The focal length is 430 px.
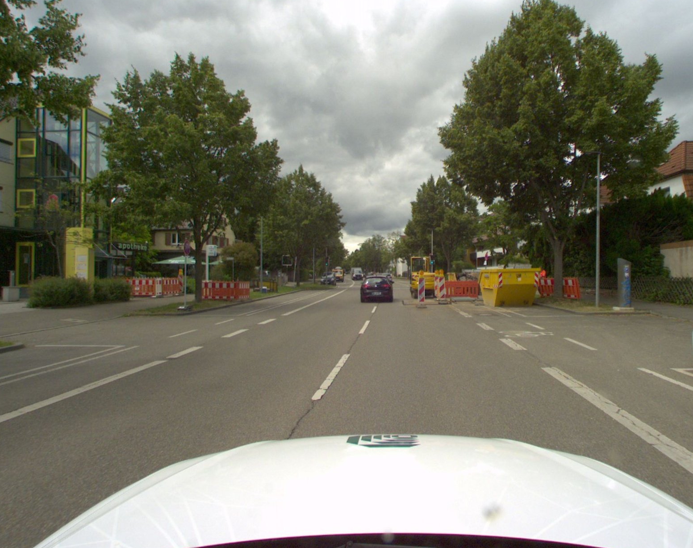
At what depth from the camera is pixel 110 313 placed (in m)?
17.7

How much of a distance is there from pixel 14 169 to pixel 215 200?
47.5 ft

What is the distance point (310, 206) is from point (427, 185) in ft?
49.7

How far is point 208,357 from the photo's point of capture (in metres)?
8.45

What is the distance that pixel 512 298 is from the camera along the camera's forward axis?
60.6 feet

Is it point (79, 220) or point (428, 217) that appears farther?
point (428, 217)

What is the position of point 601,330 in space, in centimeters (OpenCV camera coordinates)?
(639, 140, 1040)

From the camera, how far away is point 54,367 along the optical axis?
315 inches

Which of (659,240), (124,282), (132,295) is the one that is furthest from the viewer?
(124,282)

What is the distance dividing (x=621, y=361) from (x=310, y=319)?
10028mm

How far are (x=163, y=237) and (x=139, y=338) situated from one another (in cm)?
4338

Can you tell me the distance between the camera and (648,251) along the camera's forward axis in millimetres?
18471

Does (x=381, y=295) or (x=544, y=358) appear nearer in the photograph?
(x=544, y=358)

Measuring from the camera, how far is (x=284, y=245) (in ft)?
138

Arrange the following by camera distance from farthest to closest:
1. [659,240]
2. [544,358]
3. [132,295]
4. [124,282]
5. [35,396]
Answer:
[124,282], [132,295], [659,240], [544,358], [35,396]

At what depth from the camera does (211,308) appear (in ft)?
65.0

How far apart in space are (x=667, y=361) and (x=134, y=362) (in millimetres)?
9312

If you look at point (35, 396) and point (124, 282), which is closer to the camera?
point (35, 396)

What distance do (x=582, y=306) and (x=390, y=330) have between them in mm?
9657

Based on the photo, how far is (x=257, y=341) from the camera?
1014 cm

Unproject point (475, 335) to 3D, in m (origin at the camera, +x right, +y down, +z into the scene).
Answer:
(3.10, 1.45, 10.14)

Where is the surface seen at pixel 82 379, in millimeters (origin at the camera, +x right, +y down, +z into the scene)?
(-4008, 1597, 6954)

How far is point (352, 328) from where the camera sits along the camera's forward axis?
40.3 feet
